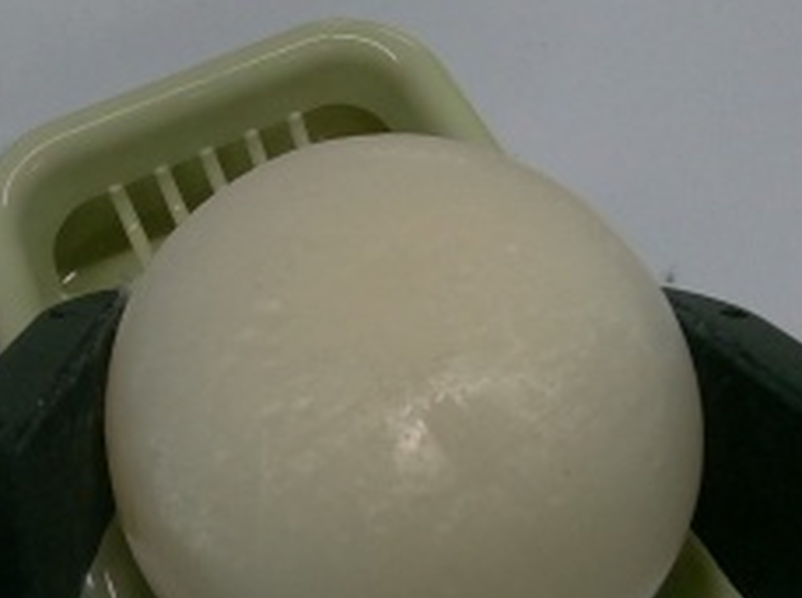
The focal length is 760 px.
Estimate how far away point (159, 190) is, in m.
0.137
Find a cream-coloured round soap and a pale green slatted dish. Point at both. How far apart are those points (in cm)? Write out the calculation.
Cream-coloured round soap: pixel (404, 410), depth ≈ 7.0 cm
Pale green slatted dish: pixel (89, 190), depth ≈ 13.1 cm
Gap across the image ≈ 5.4 cm
Depth gap = 13.1 − 7.0 = 6.1 cm
Straight-line distance = √(gap across the image² + depth gap²) = √(5.4² + 6.1²) = 8.1 cm
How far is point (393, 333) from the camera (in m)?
0.072
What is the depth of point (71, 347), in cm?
8.1
